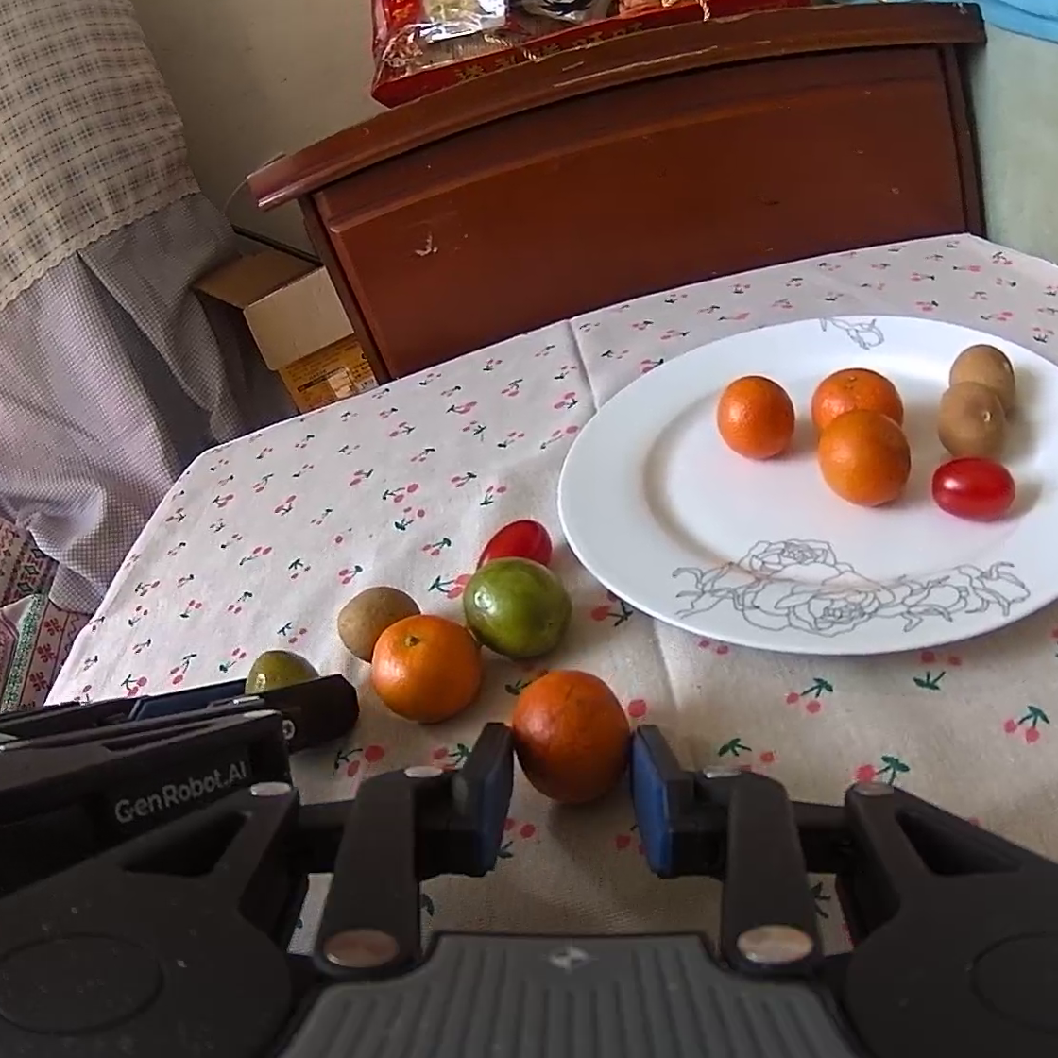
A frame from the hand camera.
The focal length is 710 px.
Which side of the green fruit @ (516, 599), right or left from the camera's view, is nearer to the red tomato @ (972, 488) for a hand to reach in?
right
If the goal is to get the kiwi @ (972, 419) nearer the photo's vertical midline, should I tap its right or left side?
right
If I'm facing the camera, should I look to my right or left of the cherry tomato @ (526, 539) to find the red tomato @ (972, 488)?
left
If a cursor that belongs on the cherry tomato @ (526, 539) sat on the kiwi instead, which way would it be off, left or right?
right
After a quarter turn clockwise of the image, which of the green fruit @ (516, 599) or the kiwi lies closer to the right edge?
the kiwi
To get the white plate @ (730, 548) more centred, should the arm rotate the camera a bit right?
yes
